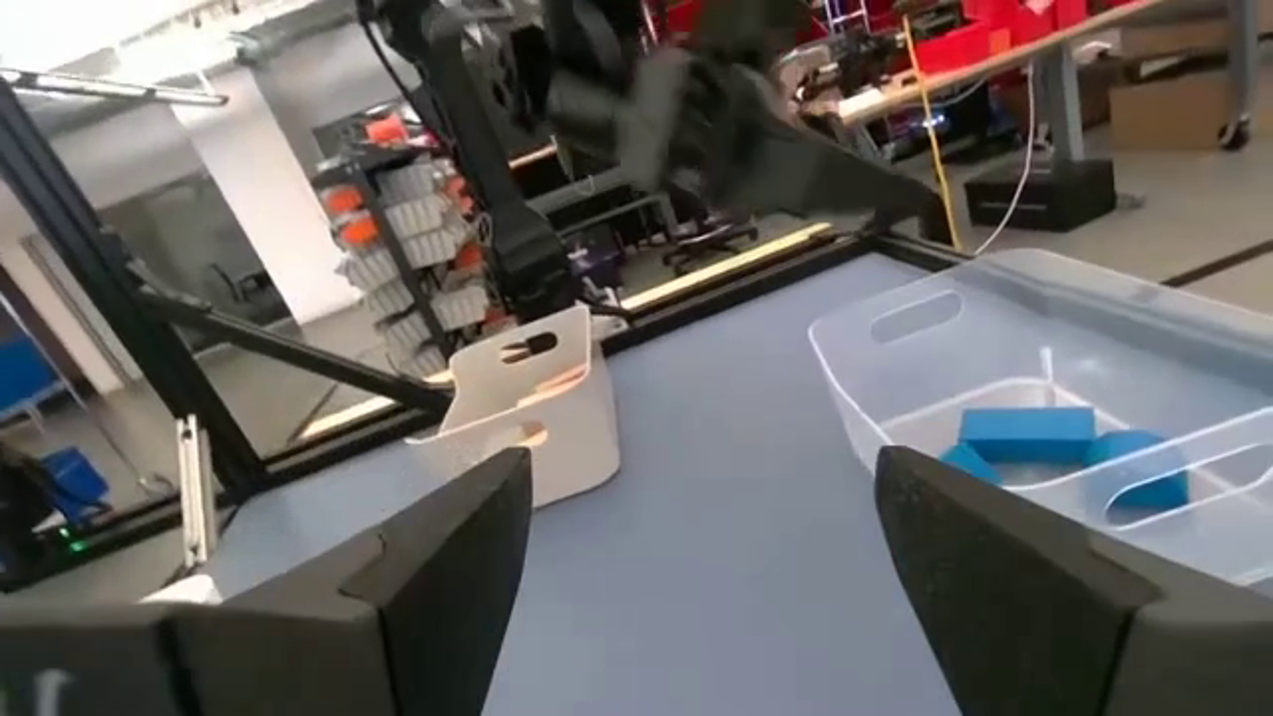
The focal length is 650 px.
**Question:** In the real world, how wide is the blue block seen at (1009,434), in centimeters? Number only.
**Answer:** 2.8

